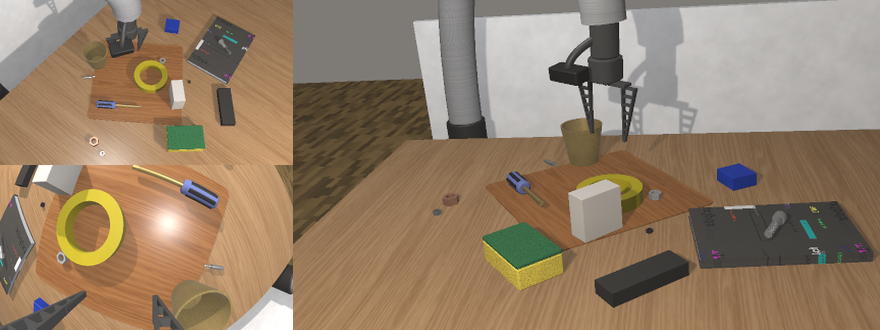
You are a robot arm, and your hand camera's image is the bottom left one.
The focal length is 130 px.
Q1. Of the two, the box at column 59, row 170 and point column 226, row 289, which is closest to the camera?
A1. box at column 59, row 170

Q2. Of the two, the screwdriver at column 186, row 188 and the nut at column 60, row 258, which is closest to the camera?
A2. screwdriver

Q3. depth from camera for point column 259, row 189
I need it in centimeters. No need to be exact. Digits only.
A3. 19

